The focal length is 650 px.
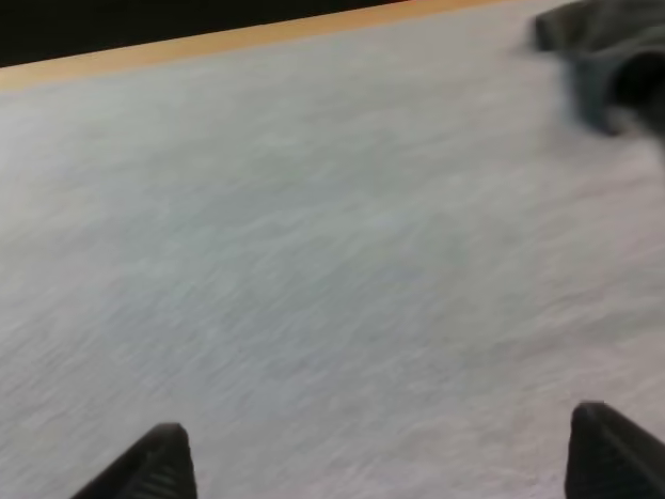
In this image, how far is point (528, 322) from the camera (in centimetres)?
39.1

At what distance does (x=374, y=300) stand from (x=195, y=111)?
0.801ft

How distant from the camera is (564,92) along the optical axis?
540 millimetres

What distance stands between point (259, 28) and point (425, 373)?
40.3 cm

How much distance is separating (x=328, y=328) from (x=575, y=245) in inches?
6.90

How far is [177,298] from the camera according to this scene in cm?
41.3

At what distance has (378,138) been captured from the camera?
512 millimetres

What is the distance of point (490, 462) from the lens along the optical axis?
1.098ft

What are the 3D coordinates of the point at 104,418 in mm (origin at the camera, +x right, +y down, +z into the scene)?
(-125, 92, 359)

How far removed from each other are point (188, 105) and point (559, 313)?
0.342 metres

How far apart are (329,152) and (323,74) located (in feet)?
0.345

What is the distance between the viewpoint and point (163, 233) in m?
0.452

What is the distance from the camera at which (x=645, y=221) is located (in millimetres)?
442

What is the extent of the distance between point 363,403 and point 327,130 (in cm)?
24.2

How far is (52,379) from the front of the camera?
37.6 cm

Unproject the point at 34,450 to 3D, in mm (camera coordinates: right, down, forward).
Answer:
(-157, 106, 347)

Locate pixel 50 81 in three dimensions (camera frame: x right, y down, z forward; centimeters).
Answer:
(-24.6, -14.7, 58.1)

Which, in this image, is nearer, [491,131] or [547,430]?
[547,430]

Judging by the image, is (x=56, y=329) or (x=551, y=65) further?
(x=551, y=65)

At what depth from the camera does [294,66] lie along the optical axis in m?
0.583
